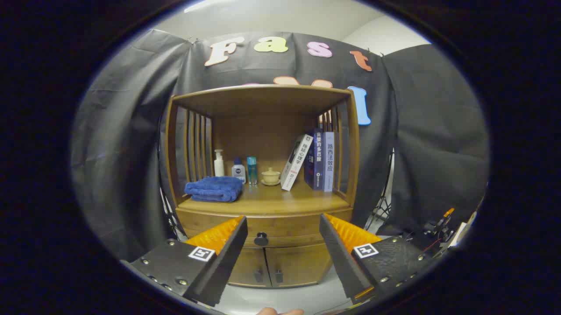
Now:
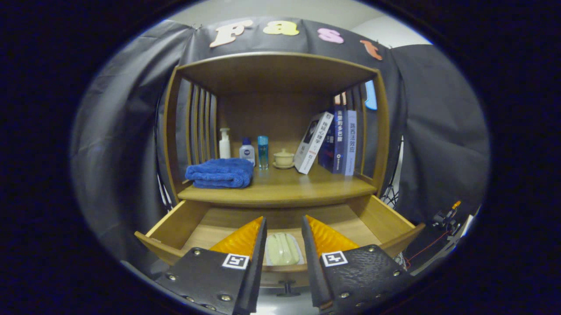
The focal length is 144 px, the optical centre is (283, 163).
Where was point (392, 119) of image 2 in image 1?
[381, 133]
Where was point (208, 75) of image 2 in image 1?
[201, 104]
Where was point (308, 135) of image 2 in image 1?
[292, 155]
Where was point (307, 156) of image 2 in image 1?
[289, 175]
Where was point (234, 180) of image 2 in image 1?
[223, 196]
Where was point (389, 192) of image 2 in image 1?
[382, 203]
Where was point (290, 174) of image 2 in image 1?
[276, 190]
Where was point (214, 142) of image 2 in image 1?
[210, 161]
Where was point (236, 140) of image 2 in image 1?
[229, 160]
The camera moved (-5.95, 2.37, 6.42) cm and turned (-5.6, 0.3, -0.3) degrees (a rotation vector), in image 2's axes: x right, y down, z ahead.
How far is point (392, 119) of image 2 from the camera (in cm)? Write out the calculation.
In image 1: (381, 133)
Lens distortion: too large to triangulate
Estimated depth: about 69.5 cm
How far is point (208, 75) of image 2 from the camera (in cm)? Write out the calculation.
In image 1: (201, 104)
Lens distortion: too large to triangulate
Estimated depth: about 30.2 cm
